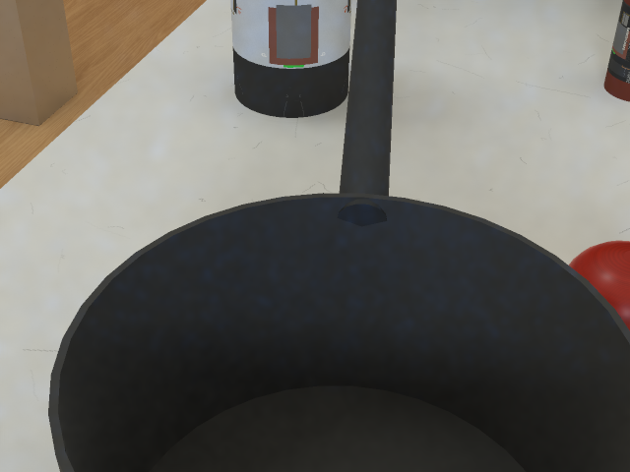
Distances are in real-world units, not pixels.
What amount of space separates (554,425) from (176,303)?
0.543 feet

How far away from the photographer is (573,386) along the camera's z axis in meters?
0.360

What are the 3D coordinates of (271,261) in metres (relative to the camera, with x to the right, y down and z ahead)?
(-0.019, 0.011, 0.398)

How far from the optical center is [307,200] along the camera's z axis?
0.385m

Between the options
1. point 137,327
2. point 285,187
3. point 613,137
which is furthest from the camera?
point 613,137

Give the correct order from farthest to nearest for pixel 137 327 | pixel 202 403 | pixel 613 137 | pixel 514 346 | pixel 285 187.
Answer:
pixel 613 137 → pixel 285 187 → pixel 202 403 → pixel 514 346 → pixel 137 327

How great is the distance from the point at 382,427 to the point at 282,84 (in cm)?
30.8

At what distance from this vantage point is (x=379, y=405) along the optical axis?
0.439 metres

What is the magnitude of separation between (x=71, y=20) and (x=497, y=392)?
7.024 ft

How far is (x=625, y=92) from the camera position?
696mm

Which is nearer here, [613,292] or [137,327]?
[137,327]

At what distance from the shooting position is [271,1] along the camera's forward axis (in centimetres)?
62.0

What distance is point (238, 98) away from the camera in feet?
2.265

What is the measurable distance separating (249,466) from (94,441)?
8.9 centimetres

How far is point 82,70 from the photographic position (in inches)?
82.86

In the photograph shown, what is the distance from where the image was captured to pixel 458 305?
400 mm

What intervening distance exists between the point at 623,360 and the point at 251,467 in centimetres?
17.4

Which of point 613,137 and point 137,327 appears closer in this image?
point 137,327

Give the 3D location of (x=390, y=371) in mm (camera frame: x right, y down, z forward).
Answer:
(36, 65, 439)

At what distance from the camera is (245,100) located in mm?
681

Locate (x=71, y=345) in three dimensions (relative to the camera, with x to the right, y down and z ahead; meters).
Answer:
(-0.084, 0.038, 0.314)

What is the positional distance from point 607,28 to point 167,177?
43.8 centimetres
